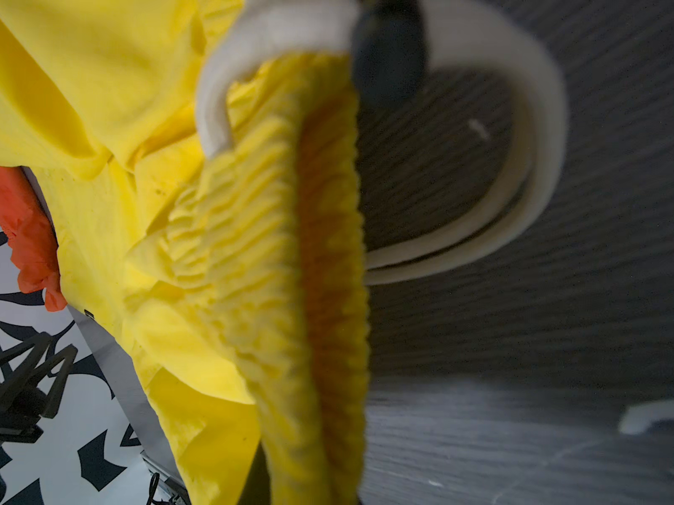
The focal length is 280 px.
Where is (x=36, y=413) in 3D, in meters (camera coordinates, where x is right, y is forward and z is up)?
(-0.361, 0.296, -0.181)

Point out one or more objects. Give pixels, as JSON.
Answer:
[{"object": "waistband", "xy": [312, 262]}]

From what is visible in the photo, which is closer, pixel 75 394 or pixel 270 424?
pixel 270 424

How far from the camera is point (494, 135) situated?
0.224 ft

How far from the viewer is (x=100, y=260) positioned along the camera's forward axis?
0.227 m

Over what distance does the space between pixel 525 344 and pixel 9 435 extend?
481 millimetres

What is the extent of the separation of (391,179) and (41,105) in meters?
0.187

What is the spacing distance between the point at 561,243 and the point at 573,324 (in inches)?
0.74

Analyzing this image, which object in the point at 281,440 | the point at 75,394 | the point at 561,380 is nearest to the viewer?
the point at 281,440

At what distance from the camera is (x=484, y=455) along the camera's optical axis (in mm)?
98

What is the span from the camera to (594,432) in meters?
0.078

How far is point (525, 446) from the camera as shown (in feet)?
0.294

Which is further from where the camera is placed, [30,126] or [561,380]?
[30,126]

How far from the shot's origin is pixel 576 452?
8.2 cm

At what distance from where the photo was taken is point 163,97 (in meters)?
0.097

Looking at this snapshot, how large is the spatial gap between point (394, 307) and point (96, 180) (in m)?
0.211

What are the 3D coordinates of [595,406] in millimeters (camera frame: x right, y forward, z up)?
(62, 76, -35)

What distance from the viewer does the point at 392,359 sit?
0.107m
